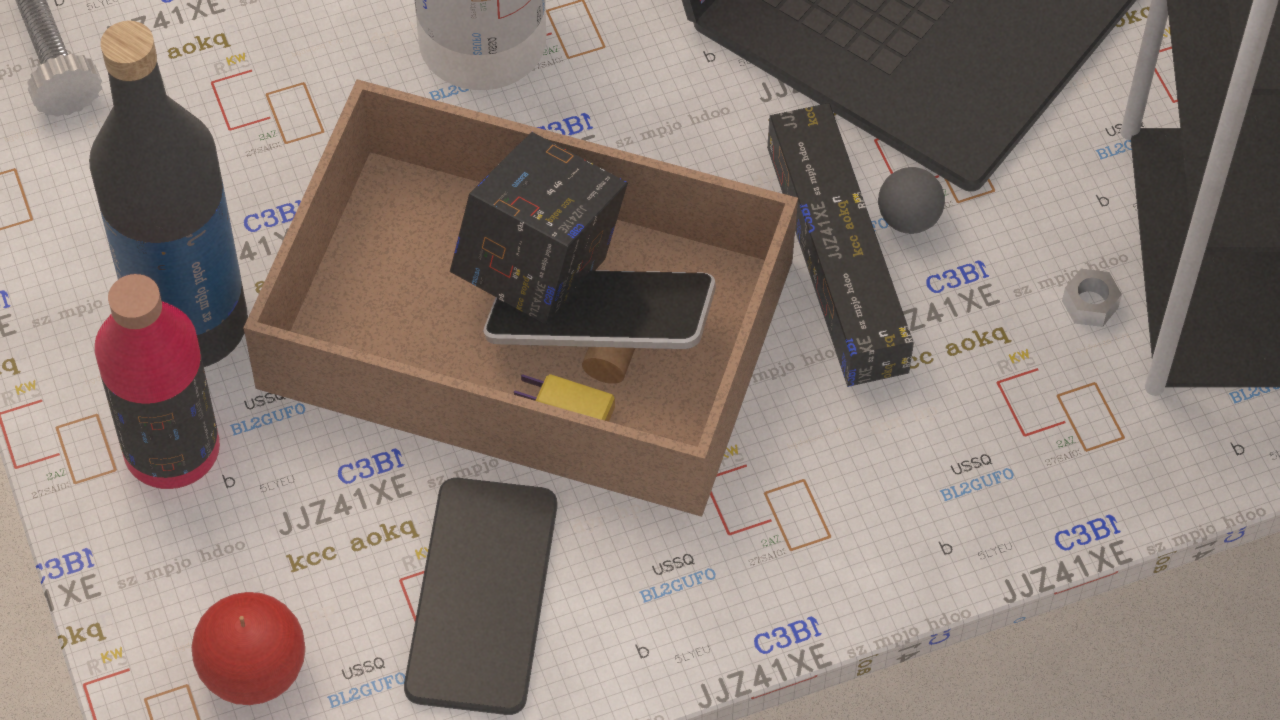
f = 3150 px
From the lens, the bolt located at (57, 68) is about 2.09 m away.
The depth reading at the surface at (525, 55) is 2.13 m.
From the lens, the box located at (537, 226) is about 1.96 m away.
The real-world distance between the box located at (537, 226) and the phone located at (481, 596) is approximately 0.23 m.
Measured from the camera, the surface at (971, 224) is 2.09 m away.
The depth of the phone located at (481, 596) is 1.93 m.
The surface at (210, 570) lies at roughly 1.95 m from the camera.
